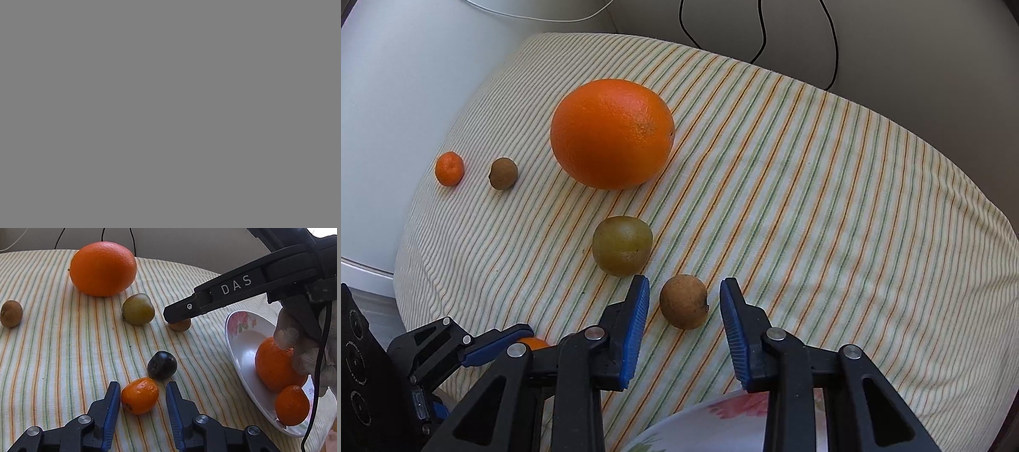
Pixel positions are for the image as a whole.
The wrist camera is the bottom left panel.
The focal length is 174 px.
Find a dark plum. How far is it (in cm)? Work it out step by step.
Pixel: (162, 365)
Opposite edges: (150, 359), (173, 374)
Size in the image = √((173 - 150)² + (374 - 359)²) = 27 px
Physical size ≈ 2.2 cm
Depth = focal length · physical size / size in the image = 174 · 2.2 / 27 = 14.2 cm
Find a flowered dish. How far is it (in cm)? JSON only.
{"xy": [240, 335], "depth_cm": 18.9}
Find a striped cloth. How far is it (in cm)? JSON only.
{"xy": [19, 380], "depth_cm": 10.6}
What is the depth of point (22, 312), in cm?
13.8
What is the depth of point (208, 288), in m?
0.101
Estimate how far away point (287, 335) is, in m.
0.104
